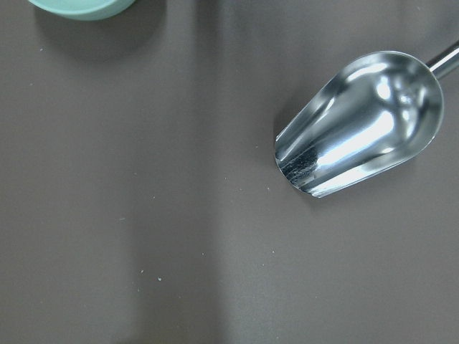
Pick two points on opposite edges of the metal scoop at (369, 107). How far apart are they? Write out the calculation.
Actual span ≈ 10.0 cm
Opposite edges: (348, 64), (398, 164)
Span in the image = √((398 − 348)² + (164 − 64)²) = 112 px
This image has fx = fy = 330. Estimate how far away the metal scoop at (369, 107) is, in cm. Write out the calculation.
Depth = focal length × actual span ÷ span in the image = 330 × 10.0 ÷ 112 = 29.5 cm
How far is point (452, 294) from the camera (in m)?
0.32
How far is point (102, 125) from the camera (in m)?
0.33
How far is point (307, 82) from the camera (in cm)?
31.9
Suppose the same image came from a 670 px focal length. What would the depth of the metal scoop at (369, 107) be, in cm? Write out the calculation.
Depth = focal length × actual span ÷ span in the image = 670 × 10.0 ÷ 112 = 59.8 cm
